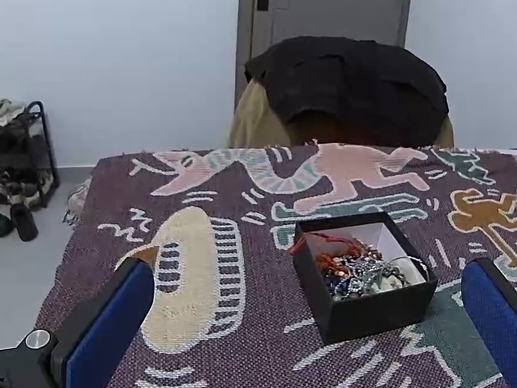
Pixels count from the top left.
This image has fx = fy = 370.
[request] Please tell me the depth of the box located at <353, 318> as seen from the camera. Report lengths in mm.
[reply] ~289 millimetres
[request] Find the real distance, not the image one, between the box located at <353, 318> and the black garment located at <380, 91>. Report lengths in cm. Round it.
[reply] ~63 centimetres
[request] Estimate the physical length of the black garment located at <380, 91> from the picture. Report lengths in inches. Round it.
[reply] ~19 inches
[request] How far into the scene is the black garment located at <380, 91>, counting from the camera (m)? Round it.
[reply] ~0.83 metres
